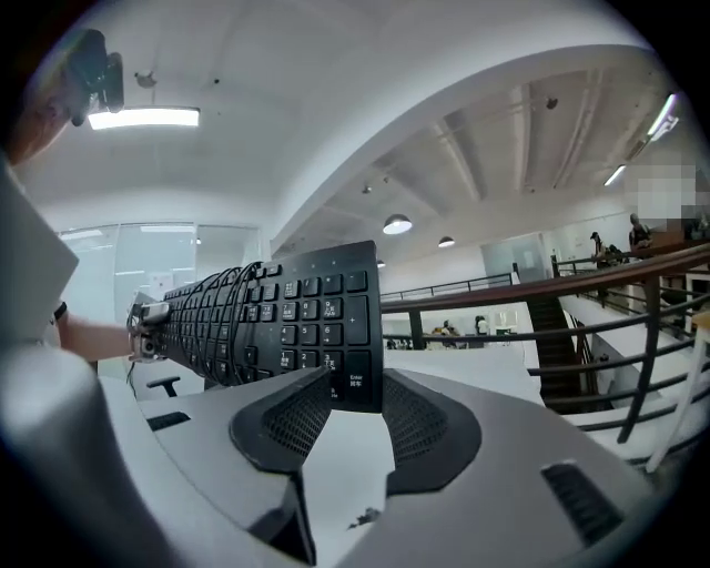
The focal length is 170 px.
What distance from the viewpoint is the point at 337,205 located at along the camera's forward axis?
3534 mm

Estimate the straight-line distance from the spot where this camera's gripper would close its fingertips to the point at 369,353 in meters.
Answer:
0.014

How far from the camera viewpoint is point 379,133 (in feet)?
2.840

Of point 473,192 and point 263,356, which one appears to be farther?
point 473,192

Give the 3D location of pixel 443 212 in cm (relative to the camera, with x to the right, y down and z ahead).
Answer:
(246.5, -224.9, 458.4)

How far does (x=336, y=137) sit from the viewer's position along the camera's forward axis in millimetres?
1163

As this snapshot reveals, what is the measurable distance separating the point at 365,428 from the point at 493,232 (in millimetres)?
5780

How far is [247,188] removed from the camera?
188.9cm

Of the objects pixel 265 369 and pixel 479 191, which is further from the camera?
pixel 479 191

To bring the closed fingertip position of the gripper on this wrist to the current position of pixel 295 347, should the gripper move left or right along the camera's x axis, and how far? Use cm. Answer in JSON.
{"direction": "left", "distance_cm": 4.7}

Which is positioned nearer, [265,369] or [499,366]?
[265,369]

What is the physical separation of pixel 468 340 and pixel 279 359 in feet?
2.688

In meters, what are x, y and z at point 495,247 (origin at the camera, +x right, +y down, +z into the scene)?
(4.232, -1.210, 4.439)

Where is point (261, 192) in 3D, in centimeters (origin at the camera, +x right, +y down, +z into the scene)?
(-148.7, -137.0, 204.0)

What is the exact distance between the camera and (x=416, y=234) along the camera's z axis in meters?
5.544

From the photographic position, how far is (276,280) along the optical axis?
0.496ft

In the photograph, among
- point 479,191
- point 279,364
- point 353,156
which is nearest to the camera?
point 279,364

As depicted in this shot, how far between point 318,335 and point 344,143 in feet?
5.014

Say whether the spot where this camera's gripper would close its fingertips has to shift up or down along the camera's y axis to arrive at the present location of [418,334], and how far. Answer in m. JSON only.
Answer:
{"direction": "down", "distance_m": 0.226}

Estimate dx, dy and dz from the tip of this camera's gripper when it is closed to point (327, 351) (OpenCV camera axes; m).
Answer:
(-0.019, -0.004, 0.011)

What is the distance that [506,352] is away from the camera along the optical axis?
1.533 feet

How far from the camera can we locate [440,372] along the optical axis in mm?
486

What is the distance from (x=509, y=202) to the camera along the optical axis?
11.996 ft

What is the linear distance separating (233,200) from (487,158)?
4640 mm

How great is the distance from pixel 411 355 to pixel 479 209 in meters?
5.566

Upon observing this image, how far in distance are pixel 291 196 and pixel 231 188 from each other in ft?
3.118

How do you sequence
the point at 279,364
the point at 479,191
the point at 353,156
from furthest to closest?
the point at 479,191
the point at 353,156
the point at 279,364
